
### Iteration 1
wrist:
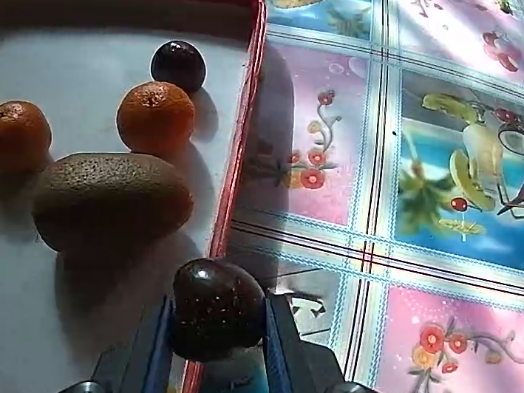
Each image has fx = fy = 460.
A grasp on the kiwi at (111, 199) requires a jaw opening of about 3.7 cm.
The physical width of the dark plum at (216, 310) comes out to 2.4 cm.

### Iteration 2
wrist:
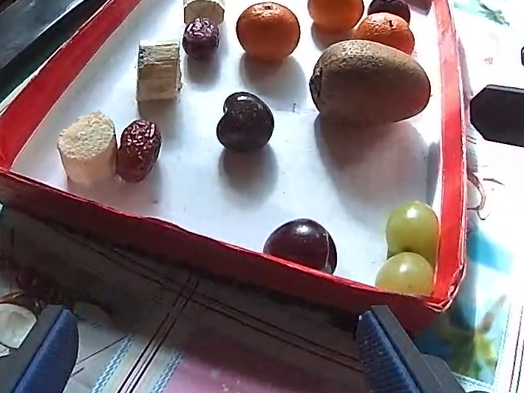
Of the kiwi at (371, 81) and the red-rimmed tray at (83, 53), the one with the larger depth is the red-rimmed tray.
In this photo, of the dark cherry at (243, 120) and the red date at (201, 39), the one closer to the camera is the dark cherry.
